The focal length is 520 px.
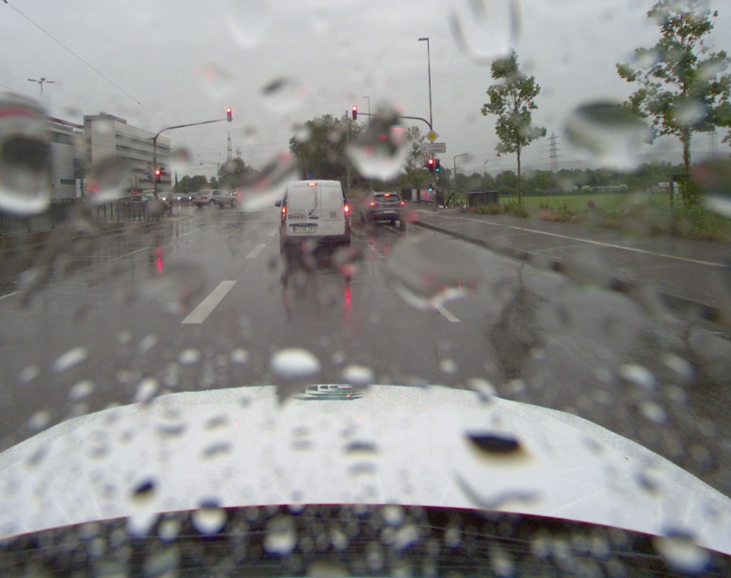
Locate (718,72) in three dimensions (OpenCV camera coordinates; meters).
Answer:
(9.42, -5.79, 14.21)

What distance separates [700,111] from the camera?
13.7 meters

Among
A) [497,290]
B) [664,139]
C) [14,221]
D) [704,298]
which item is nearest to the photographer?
[704,298]

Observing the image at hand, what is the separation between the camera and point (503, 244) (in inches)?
529

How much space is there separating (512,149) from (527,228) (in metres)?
10.2

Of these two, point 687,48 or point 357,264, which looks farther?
point 687,48

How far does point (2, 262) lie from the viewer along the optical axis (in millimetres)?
11050

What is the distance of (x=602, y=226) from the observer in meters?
15.8

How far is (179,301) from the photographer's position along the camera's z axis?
7.25 m

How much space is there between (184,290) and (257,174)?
187 inches

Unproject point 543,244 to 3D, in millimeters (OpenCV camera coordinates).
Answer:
(4161, -1133, 12881)

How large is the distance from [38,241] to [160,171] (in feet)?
55.0

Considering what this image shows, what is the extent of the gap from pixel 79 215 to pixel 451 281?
2185 centimetres

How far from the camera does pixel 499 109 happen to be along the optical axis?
25540mm

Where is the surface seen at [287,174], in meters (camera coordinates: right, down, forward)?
(-1.88, -2.69, 11.99)

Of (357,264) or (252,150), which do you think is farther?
(252,150)

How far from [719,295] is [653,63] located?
10287 mm

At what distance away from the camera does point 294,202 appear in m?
12.1

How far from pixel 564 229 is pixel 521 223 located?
265cm

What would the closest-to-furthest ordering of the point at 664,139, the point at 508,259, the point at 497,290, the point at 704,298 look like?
the point at 704,298, the point at 497,290, the point at 508,259, the point at 664,139

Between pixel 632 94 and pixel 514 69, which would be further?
pixel 514 69

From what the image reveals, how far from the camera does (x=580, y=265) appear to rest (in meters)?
9.75

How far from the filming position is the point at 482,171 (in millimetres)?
31423
